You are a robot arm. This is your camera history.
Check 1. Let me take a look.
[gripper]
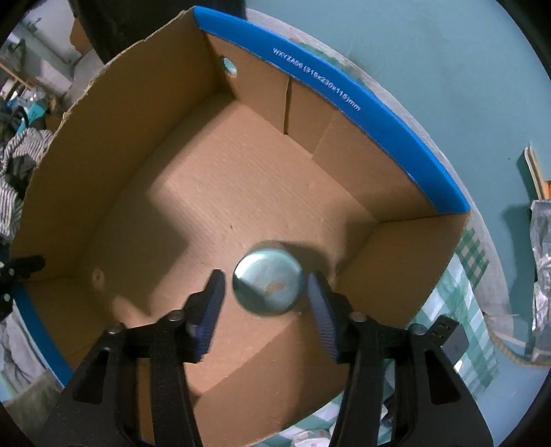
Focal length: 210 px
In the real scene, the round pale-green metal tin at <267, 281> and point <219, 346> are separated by 117 mm, point to point.
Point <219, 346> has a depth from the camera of 180 mm.
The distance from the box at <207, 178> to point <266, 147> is 63 mm.
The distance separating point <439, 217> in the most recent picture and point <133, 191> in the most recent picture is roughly 265 mm.
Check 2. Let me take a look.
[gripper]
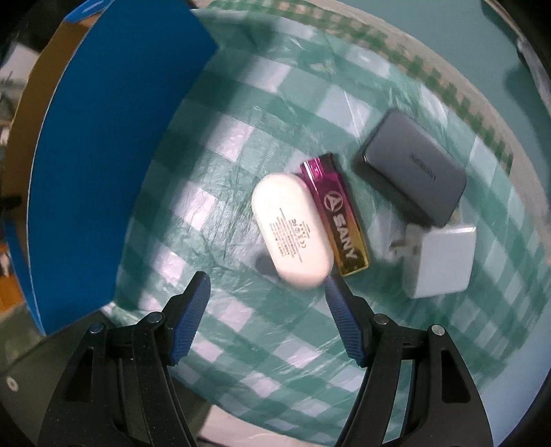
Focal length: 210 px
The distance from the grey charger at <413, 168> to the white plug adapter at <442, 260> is 64 mm.
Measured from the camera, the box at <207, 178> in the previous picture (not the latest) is 190 mm away.
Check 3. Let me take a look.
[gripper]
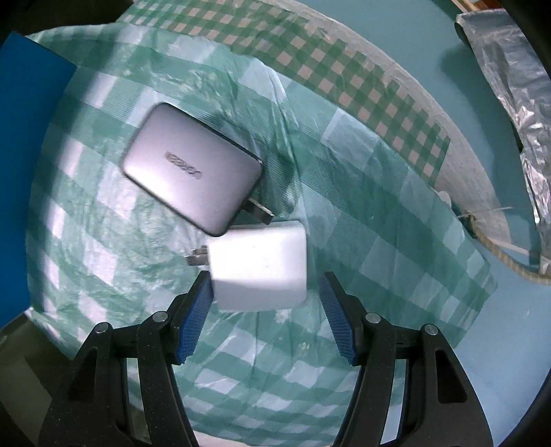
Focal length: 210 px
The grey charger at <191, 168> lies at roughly 87 mm from the camera.
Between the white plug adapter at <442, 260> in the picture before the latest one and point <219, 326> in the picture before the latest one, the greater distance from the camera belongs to point <219, 326> in the picture before the latest one.
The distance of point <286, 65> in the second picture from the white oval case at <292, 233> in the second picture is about 129 mm.
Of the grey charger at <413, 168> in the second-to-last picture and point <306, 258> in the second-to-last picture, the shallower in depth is the grey charger at <413, 168> in the second-to-last picture.
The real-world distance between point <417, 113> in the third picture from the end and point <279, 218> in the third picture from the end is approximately 610 mm.
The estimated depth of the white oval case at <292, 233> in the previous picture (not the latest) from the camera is 121 mm.
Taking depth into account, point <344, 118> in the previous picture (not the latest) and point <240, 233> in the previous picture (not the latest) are 113 mm apart.
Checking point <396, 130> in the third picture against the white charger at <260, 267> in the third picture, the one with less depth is the white charger at <260, 267> in the third picture.
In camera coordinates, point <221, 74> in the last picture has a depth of 111 mm.
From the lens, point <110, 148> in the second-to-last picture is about 113 mm away.
